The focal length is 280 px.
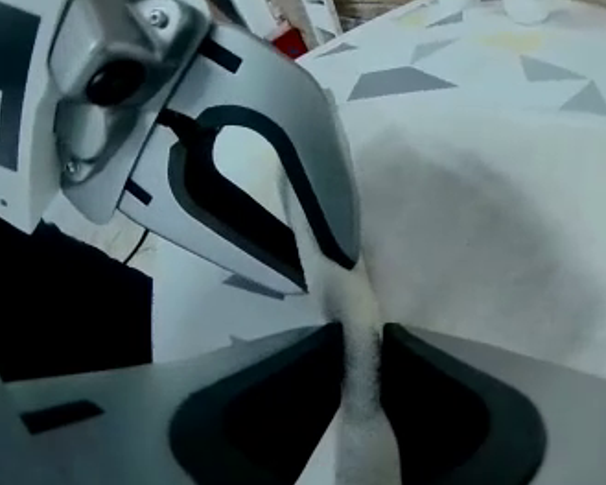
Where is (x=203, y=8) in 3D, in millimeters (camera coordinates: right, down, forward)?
(-37, -73, 72)

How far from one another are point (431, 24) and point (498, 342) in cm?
40.8

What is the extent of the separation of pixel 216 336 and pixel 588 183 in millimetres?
248

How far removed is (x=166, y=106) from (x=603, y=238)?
0.206m

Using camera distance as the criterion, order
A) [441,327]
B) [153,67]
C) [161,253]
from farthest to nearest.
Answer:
[161,253]
[441,327]
[153,67]

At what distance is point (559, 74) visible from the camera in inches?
5.71

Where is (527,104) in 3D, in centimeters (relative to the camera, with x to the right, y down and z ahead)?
(16.8, -10.3, 15.0)

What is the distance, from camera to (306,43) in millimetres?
1446

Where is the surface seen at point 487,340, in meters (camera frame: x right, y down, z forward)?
(0.079, 0.047, 0.106)

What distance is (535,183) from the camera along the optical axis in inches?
4.86

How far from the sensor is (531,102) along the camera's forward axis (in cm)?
14.9

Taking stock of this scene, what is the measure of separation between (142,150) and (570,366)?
0.195 meters

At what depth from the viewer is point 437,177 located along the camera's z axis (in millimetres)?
162

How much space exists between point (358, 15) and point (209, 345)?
3.376 ft

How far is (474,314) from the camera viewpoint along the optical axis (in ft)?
0.373

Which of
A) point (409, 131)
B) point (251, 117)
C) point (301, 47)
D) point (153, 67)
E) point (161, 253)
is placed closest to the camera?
point (153, 67)

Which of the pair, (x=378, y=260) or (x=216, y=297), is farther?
(x=216, y=297)

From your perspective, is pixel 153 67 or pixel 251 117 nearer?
pixel 153 67

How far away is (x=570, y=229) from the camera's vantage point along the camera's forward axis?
10.2 cm

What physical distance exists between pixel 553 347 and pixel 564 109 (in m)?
0.171

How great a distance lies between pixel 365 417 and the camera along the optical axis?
0.361ft

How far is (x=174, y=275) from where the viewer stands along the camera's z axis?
0.800 ft

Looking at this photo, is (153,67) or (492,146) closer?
(153,67)
